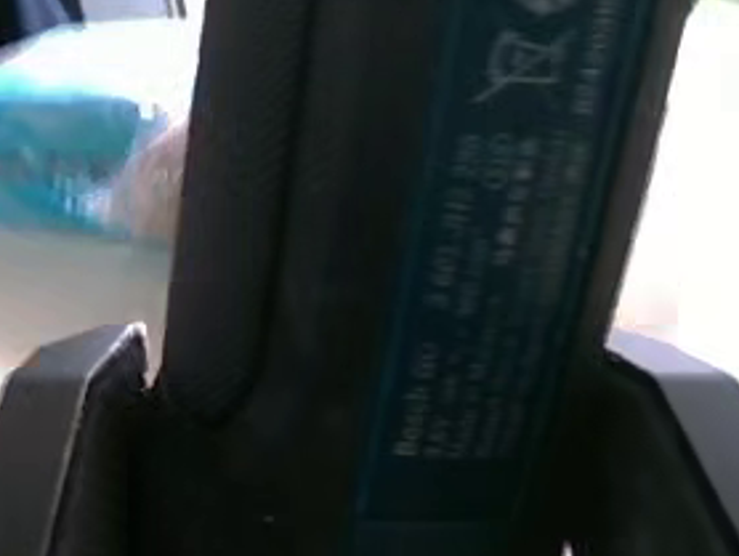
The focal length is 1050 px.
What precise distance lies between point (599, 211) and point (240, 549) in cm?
3.5

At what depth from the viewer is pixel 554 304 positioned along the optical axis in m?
0.071

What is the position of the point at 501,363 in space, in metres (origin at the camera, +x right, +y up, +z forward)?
(0.009, -0.006, 0.071)

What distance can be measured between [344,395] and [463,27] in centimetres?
2.5

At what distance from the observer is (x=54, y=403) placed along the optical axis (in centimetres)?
7.4

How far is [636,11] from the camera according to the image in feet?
0.215

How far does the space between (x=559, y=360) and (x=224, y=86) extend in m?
0.029

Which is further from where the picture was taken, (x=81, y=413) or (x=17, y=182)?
(x=17, y=182)

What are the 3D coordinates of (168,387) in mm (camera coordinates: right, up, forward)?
(-16, -8, 79)

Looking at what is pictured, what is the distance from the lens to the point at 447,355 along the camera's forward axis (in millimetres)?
70

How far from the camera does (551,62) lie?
65 millimetres

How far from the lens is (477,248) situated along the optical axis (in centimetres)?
6.8

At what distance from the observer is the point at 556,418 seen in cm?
7.5

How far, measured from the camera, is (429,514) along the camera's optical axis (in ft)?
0.244

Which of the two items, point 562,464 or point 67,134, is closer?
point 562,464

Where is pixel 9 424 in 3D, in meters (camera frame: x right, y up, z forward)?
(-0.026, -0.010, 0.072)

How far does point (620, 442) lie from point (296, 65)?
3.6cm

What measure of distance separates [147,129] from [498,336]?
491mm

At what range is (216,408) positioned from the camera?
7.5 centimetres

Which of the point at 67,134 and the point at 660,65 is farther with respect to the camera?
the point at 67,134
